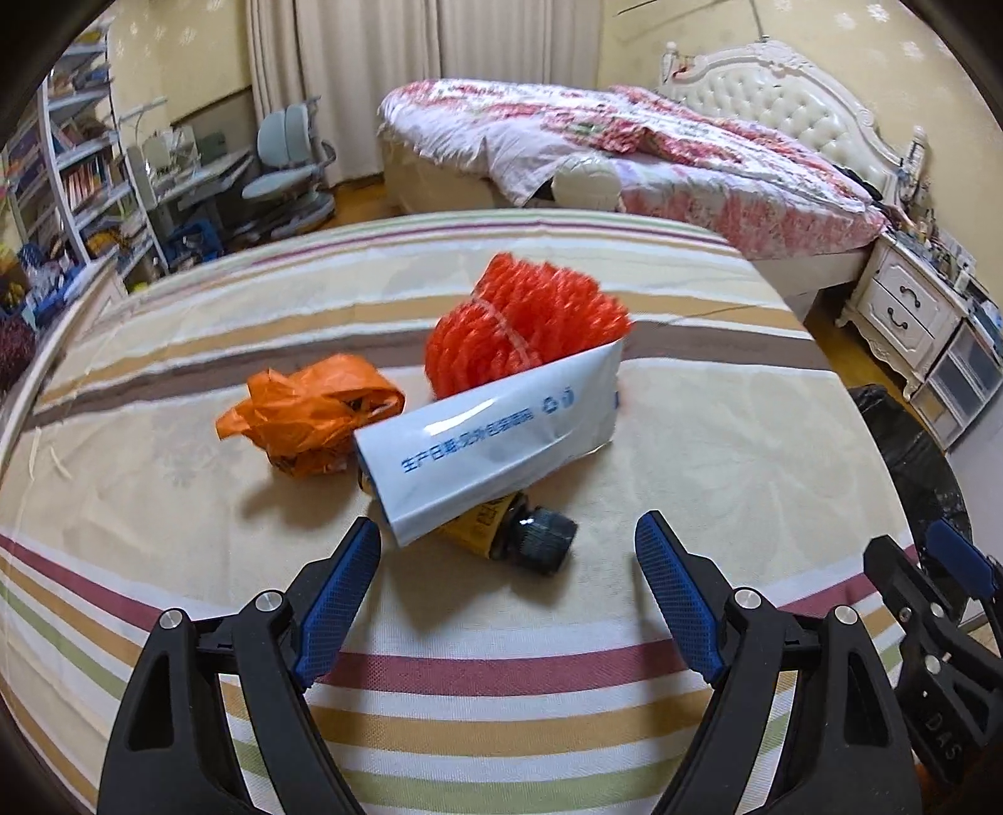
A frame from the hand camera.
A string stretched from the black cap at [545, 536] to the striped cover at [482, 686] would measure 2 inches.
